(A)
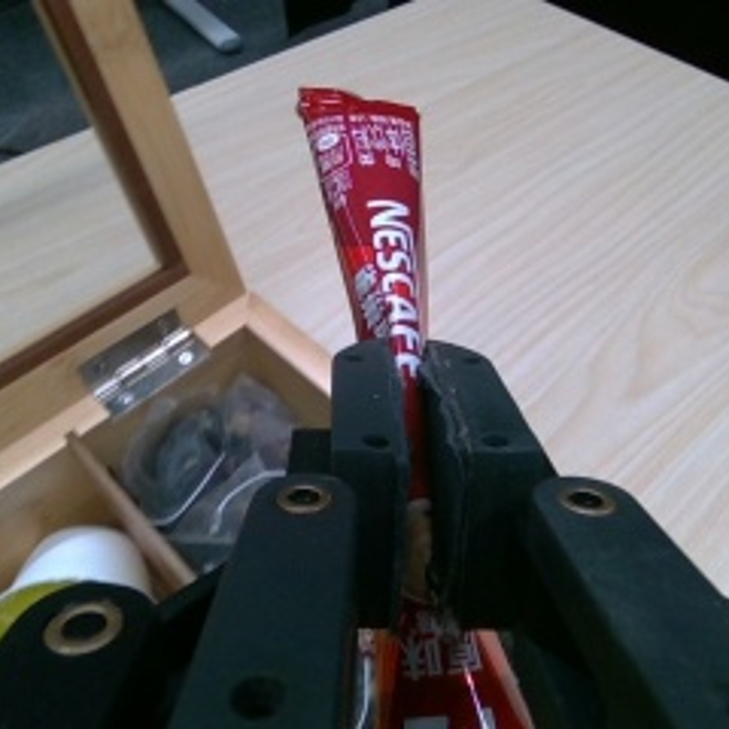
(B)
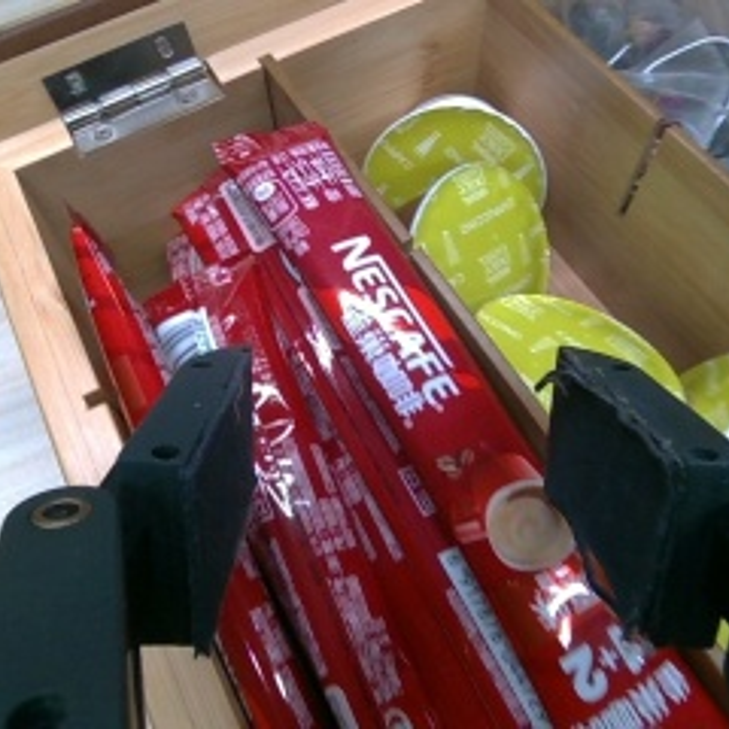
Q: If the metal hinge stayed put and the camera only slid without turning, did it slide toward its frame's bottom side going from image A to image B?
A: yes
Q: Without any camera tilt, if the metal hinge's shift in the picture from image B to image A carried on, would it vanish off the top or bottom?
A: bottom
